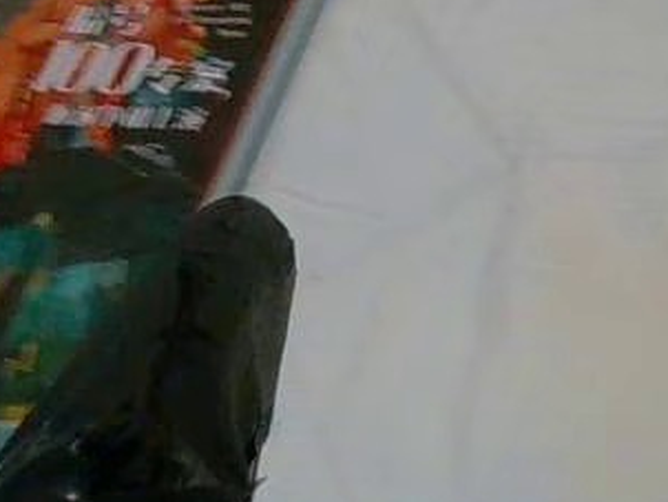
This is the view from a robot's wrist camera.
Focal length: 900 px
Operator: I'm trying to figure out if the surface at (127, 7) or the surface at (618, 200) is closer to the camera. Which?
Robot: The surface at (618, 200)
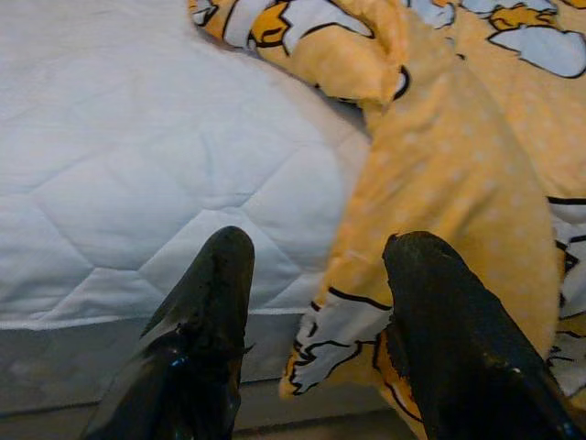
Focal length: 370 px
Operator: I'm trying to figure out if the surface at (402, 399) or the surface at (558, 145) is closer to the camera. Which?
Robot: The surface at (558, 145)
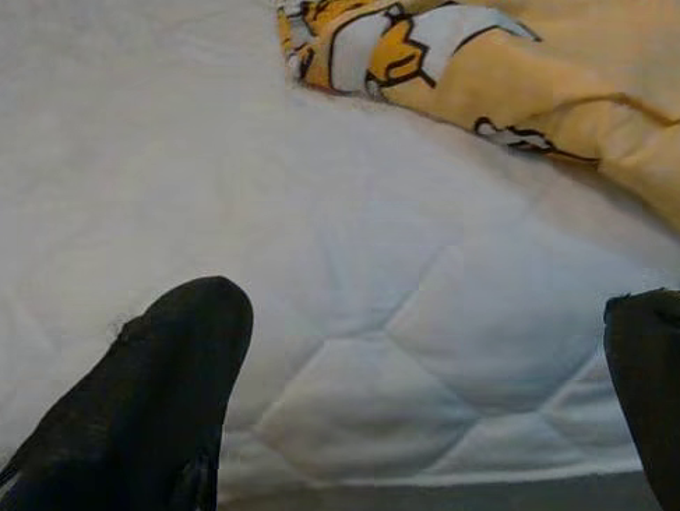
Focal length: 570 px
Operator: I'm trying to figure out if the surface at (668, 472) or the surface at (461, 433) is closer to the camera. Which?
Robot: The surface at (668, 472)
